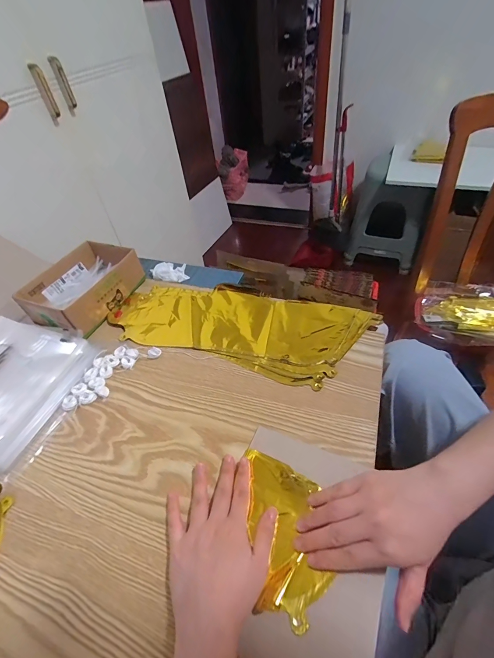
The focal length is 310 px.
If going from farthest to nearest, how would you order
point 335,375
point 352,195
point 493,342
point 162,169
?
point 352,195 > point 162,169 > point 493,342 > point 335,375

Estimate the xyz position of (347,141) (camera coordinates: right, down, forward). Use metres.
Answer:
(0.663, -1.229, 2.032)

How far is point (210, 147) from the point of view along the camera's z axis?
7.826 ft

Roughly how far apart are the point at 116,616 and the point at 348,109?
2.10 m

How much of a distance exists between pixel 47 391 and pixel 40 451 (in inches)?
3.66

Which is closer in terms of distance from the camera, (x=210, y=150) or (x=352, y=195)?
(x=352, y=195)

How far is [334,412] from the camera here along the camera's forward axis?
40.0 cm

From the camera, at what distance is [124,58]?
1.08 meters

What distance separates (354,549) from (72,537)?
28.8 centimetres

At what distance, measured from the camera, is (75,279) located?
2.005 feet

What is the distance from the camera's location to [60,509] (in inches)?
13.80

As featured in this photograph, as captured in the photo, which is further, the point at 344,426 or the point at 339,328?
the point at 339,328

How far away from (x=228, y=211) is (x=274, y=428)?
2294mm

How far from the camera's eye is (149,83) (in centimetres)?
112.5

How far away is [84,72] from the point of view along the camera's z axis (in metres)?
1.13

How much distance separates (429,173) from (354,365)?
67.91 inches

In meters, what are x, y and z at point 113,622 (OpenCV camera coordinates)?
(-0.121, 0.266, 0.280)

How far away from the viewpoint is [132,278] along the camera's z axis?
1.964 feet

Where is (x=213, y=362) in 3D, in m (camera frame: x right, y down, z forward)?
(-0.051, 0.051, 0.474)

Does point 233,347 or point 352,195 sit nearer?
point 233,347

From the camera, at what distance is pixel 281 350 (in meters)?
0.47

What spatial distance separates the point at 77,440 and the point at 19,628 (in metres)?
0.18

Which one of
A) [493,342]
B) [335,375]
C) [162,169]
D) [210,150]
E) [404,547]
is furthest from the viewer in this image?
[210,150]
